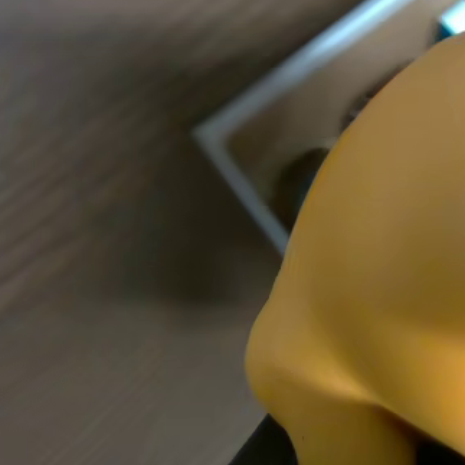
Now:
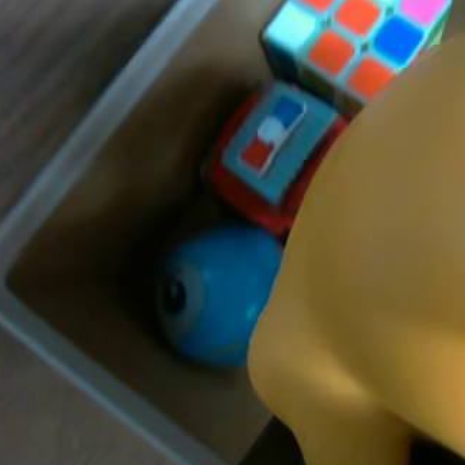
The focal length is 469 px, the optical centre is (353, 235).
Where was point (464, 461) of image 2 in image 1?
on the gripper
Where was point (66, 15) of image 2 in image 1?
[219, 2]
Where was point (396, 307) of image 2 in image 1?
moved
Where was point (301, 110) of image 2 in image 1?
hidden
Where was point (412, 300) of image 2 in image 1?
moved
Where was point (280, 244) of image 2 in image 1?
hidden
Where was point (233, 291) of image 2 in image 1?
hidden
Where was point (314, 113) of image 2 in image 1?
hidden
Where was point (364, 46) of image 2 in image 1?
out of view
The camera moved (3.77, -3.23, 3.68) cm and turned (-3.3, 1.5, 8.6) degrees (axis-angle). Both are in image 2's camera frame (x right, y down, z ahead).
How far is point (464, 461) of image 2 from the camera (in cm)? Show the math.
Same point in image 1: it moves with the camera, so can't triangulate
Depth ≈ 6.0 cm
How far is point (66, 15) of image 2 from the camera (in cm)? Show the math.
Same point in image 1: (219, 2)
Lens distortion: small
With the camera's turn undone = (219, 2) rotated by (3.3, -1.5, -8.6) degrees = (165, -10)
Parallax in x = 165 - 66 = 99 px
Pixels from centre = 165 - 353 = -188 px
Depth = (focal length · move right - pixels from centre · move ahead) / parallax = (469 · 3.77 - (-188) · 3.68) / 99 = (1768.13 - (-691.84)) / 99 = 2459.97 / 99 = 24.8 cm
